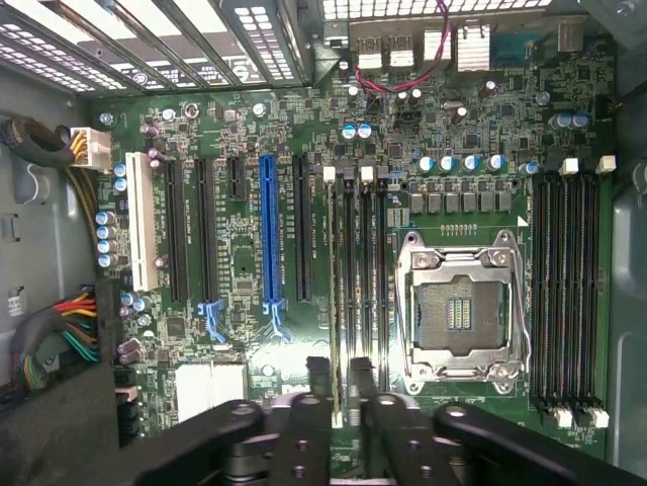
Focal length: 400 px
### Tell me the distance between the camera and the spot at pixel 565,213. Answer in centimetres. Round it. Digits only.
24

### Which is at a greater distance from the camera, the spot at pixel 149,326 or the spot at pixel 18,287?
spot at pixel 149,326

### What's the extra depth of the spot at pixel 484,82 beyond the spot at pixel 240,21? Answer in centimetres. Round it. Digits only.
7

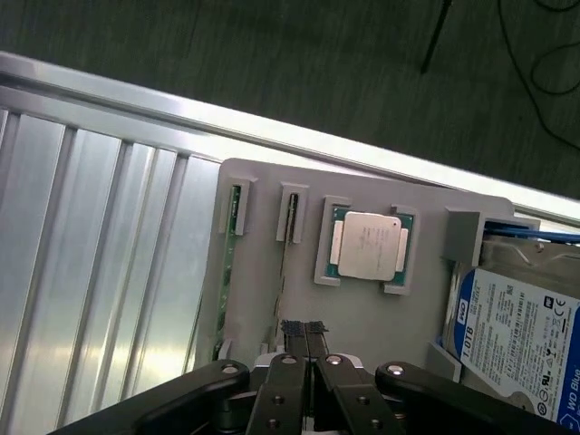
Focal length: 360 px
### Tell me the distance between the camera and the spot at pixel 305,329. Answer in centimetres. Round it. Digits only.
14

### Which is at a greater distance from the camera, the spot at pixel 468,351 or the spot at pixel 526,159?
spot at pixel 526,159

### What's the extra depth of the spot at pixel 118,66 beyond the spot at pixel 547,208? Answer in centimetres. Round it. Digits only.
80

